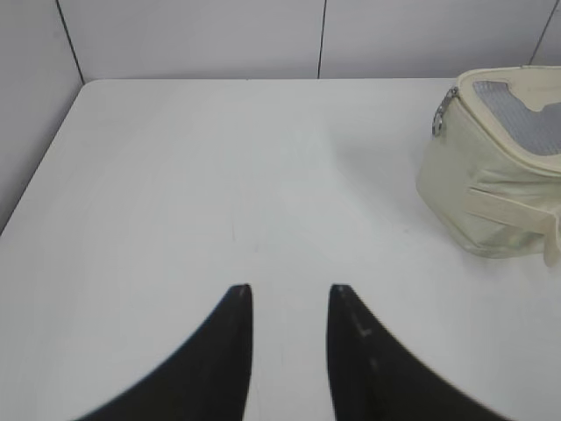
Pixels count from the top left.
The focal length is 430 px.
<question>The bag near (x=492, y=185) within 0.7 m of the fingers' ends?</question>
<answer>yes</answer>
